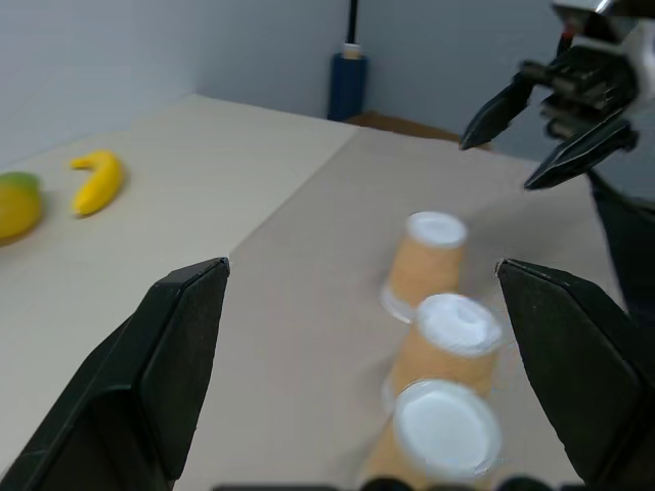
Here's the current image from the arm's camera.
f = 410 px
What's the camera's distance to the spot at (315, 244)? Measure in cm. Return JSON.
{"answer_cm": 44.8}
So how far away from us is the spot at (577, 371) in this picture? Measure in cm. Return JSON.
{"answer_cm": 7.2}
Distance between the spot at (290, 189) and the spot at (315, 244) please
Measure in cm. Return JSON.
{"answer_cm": 13.2}
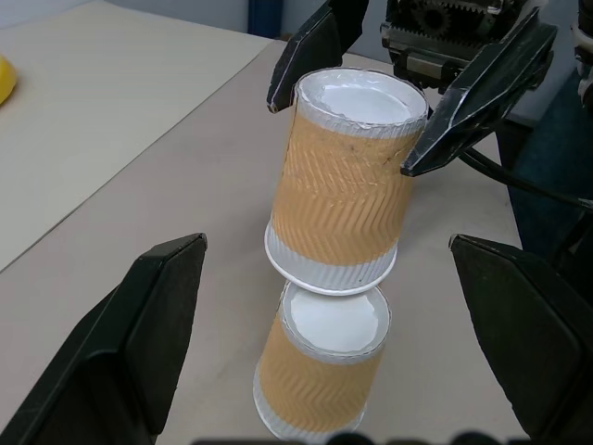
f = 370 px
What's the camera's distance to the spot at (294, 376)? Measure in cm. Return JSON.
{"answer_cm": 17.6}
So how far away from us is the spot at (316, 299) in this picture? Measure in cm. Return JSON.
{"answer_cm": 17.6}
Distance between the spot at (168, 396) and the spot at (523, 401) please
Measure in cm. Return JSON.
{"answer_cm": 7.1}
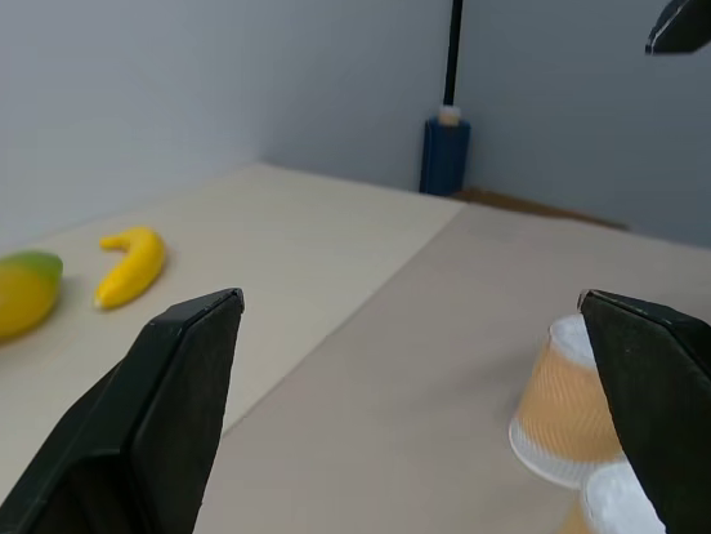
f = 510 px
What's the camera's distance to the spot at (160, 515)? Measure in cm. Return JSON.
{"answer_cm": 6.6}
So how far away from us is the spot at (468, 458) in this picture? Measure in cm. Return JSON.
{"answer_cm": 30.5}
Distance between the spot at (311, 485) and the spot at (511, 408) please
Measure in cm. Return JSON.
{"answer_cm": 14.9}
